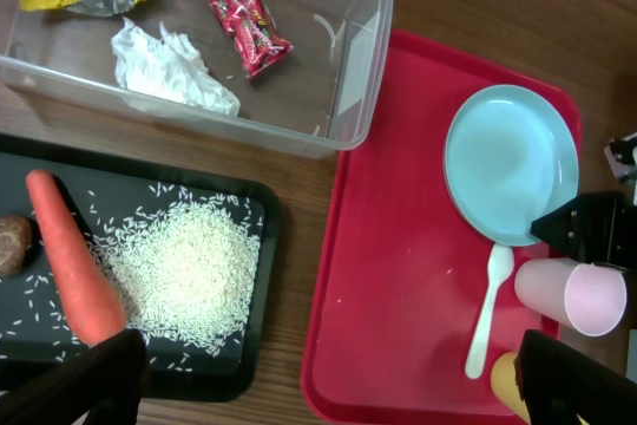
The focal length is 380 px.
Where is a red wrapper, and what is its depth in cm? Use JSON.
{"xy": [247, 21], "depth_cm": 35.0}
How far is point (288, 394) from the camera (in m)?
0.37
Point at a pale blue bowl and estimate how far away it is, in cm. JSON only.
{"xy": [512, 161], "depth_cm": 45.2}
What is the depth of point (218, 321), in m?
0.35
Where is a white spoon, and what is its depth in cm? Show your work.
Location: (501, 255)
Opposite edges: (472, 377), (505, 246)
Size in pixels = √((505 - 472)² + (377 - 246)²) = 135 px
Actual size ≈ 15.0 cm
Distance = focal length · actual size / size in pixels = 380 · 15.0 / 135 = 42.2 cm
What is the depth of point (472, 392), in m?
0.42
